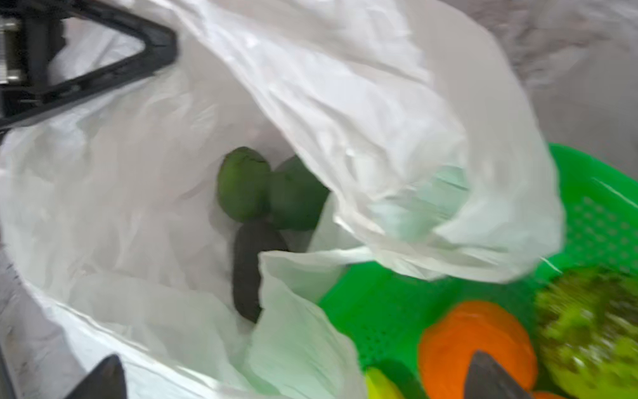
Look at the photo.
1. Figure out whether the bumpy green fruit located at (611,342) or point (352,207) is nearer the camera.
point (352,207)
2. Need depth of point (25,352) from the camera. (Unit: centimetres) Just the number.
48.3
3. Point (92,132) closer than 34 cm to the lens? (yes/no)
yes
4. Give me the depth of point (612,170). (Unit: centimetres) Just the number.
26.3
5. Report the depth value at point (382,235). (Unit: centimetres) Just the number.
22.9
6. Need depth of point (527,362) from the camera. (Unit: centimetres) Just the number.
27.9
